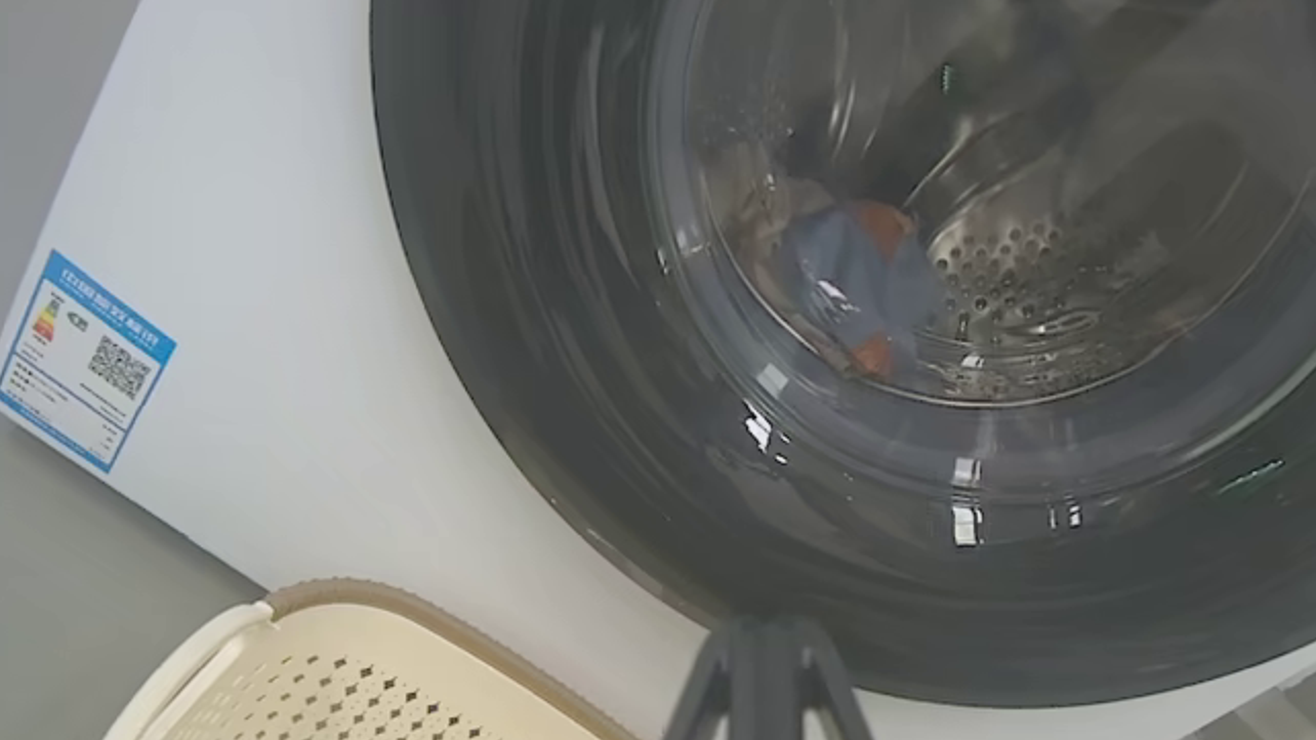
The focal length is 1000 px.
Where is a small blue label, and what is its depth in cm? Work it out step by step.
Position in the image: (89, 357)
Edges: (18, 328), (148, 398)
Size in the image = √((148 - 18)² + (398 - 328)²) = 148 px
True size ≈ 7.2 cm
Depth = focal length × true size / size in the image = 1000 × 7.2 / 148 = 48.6 cm
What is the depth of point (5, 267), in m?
0.582
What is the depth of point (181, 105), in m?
0.412
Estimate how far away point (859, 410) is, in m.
0.462
